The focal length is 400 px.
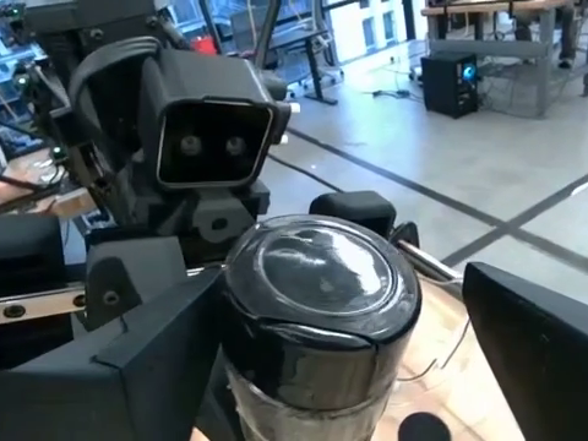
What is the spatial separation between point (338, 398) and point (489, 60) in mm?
3931

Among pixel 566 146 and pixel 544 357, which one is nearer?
pixel 544 357

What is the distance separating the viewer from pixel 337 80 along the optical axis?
4.760 m

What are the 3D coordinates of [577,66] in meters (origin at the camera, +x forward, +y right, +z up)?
(3.030, 2.272, 1.231)

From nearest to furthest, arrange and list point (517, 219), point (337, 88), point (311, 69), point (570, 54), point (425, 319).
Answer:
1. point (425, 319)
2. point (517, 219)
3. point (570, 54)
4. point (311, 69)
5. point (337, 88)

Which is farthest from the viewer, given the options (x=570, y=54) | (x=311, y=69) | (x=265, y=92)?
(x=311, y=69)

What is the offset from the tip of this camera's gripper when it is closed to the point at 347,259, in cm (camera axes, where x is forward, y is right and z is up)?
(-1.6, -0.5, 0.9)

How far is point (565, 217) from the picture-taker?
194.8cm

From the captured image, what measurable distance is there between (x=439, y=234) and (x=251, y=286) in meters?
2.168

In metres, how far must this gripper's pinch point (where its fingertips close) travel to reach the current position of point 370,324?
0.032

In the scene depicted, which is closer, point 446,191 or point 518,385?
point 518,385

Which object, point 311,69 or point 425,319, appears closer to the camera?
point 425,319

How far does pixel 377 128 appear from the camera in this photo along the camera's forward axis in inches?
141.82

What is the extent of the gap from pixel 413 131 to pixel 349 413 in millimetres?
3521

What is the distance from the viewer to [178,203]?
169 mm

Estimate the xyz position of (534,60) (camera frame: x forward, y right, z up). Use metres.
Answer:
(2.945, 1.859, 1.234)

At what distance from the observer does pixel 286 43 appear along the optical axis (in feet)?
14.128

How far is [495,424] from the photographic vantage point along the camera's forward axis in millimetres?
426

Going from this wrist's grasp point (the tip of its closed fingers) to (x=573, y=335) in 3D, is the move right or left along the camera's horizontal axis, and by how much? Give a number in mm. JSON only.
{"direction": "right", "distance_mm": 35}

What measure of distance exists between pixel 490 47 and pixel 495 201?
162.4cm

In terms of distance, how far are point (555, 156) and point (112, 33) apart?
9.500ft

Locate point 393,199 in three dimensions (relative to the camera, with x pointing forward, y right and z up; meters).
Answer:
(2.540, 0.645, 0.138)

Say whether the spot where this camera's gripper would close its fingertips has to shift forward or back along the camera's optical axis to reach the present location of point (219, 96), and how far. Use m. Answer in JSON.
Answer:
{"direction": "forward", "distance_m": 0.040}

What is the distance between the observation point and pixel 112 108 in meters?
0.192

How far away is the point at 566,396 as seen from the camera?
0.241 feet

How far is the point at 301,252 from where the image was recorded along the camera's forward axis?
9.3 cm

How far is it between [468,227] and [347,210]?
6.942ft
